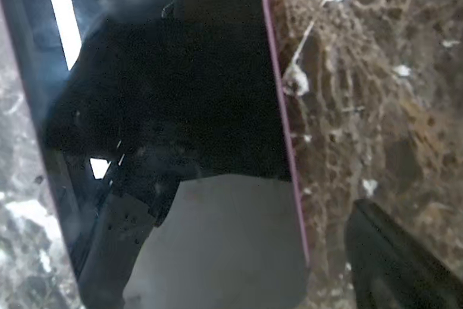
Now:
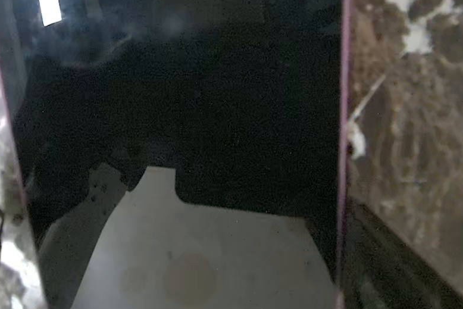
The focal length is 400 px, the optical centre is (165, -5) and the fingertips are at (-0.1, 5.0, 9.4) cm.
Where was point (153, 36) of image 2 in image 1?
[124, 6]
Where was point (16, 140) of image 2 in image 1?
[32, 111]
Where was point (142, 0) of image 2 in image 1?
out of view
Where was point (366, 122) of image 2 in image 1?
[305, 63]
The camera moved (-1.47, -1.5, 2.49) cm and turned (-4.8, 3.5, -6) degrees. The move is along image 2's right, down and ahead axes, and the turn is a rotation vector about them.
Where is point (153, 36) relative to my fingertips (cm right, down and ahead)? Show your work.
In image 1: (124, 6)
Lens distortion: small
With the camera's turn undone = (124, 6) rotated by (4.8, -3.5, 6) degrees = (100, -33)
Shift in y = -33 − 36 = -69 px
Pixels from centre = -33 − (-5) = -28 px
Depth = (focal length × move down − pixels from centre × move ahead) / shift = (400 × (-1.5) − (-28) × 2.49) / (-69) = (-600 − (-69.72)) / (-69) = -530.28 / (-69) = 7.7 cm
Right of the camera = (x − centre x) × depth / focal length = (153 − 165) × 7.7 / 400 = -0.2 cm
Down from the camera = (y − centre y) × depth / focal length = (36 − (-5)) × 7.7 / 400 = 0.8 cm
From the fingertips = (right, down, depth) − fingertips = (-0.2, 0.8, 7.7) − (-0.1, 5.0, 9.4) = (-0.1, -4.2, -1.7) cm
Would closing now pinch that exact spot? no
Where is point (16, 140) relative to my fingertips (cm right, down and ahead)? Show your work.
In image 1: (32, 111)
Lens distortion: small
With the camera's turn undone = (32, 111) rotated by (4.8, -3.5, 6) degrees = (-3, 62)
Shift in y = 62 − 140 = -78 px
Pixels from centre = 62 − (-5) = 67 px
Depth = (focal length × move down − pixels from centre × move ahead) / shift = (400 × (-1.5) − 67 × 2.49) / (-78) = (-600 − 166.83) / (-78) = -766.83 / (-78) = 9.8 cm
Right of the camera ≈ -3.7 cm
Down from the camera ≈ 3.3 cm
From the fingertips = (right, down, depth) − fingertips = (-3.7, 3.3, 9.8) − (-0.1, 5.0, 9.4) = (-3.6, -1.7, 0.4) cm
Would closing now pinch that exact spot? maybe
